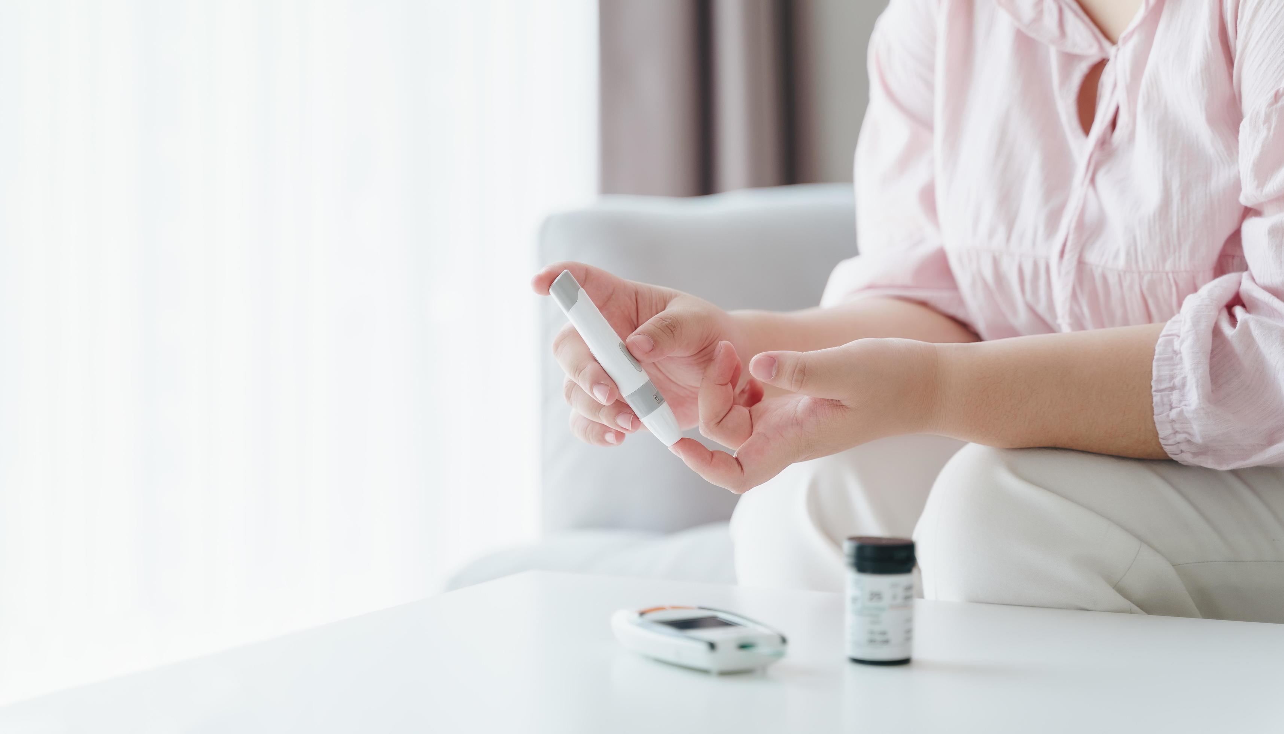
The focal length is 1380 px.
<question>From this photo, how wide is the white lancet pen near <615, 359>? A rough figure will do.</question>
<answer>About 2 centimeters.</answer>
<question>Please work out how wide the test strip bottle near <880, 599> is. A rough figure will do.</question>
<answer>About 3 centimeters.</answer>
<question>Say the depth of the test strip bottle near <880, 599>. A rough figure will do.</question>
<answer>About 63 centimeters.</answer>
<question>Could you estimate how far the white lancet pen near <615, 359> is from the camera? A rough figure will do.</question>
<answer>About 77 centimeters.</answer>
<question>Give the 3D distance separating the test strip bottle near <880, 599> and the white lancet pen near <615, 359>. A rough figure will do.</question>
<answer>About 22 centimeters.</answer>
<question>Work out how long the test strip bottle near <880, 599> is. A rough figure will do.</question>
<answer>About 6 centimeters.</answer>
